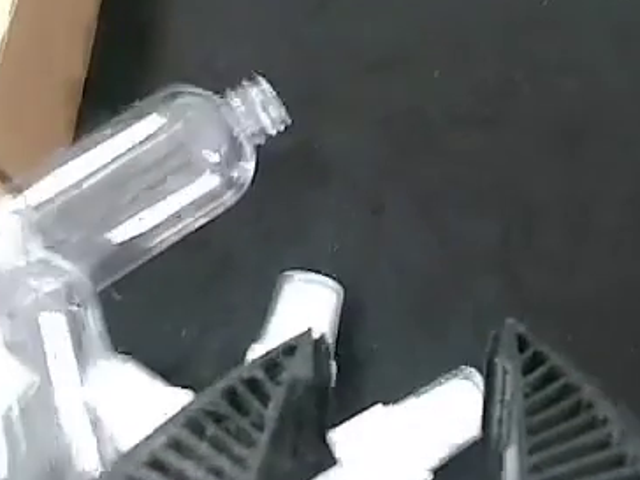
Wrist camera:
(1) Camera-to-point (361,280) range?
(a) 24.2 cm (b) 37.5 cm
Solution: a
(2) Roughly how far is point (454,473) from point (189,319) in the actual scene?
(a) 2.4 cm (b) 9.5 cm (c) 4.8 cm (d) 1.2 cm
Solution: b
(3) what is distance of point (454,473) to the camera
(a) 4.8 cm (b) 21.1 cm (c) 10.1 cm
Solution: b
